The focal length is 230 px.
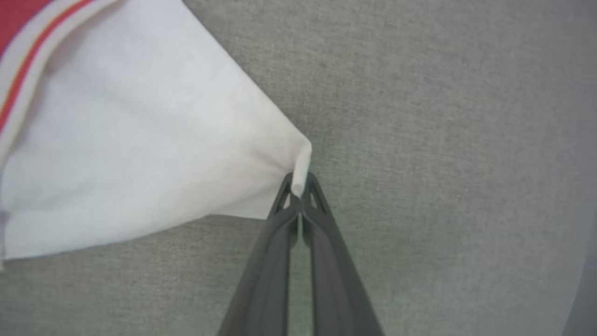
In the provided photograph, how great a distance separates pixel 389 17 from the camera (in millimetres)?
118

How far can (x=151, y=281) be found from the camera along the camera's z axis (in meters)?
0.104

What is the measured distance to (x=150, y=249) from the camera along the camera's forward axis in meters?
0.102

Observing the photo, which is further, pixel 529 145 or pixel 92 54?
pixel 529 145

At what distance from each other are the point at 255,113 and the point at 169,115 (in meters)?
0.035

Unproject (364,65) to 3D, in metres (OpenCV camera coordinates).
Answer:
(0.034, -0.051, 0.116)

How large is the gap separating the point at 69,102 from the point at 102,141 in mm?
19

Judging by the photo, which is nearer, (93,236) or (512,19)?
(93,236)

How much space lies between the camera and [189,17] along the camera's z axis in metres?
0.094

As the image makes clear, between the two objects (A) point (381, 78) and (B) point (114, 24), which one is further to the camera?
(A) point (381, 78)

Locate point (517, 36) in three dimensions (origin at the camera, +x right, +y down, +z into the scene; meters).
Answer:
(0.139, -0.082, 0.138)

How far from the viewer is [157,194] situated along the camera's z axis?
0.094 metres

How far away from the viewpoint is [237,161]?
97 mm

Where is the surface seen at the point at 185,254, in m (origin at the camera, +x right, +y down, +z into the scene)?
(-0.053, 0.042, 0.105)

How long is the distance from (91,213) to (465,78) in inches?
7.81

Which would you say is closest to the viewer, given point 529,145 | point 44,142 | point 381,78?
point 44,142

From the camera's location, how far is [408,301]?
0.436 ft

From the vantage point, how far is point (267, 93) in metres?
0.106

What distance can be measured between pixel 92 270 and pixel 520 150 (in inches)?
9.74

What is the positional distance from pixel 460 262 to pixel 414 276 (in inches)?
1.30

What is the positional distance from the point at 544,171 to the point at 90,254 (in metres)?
0.269

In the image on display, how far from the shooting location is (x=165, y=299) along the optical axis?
0.348 ft

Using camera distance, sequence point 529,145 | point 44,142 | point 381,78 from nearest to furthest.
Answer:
point 44,142, point 381,78, point 529,145
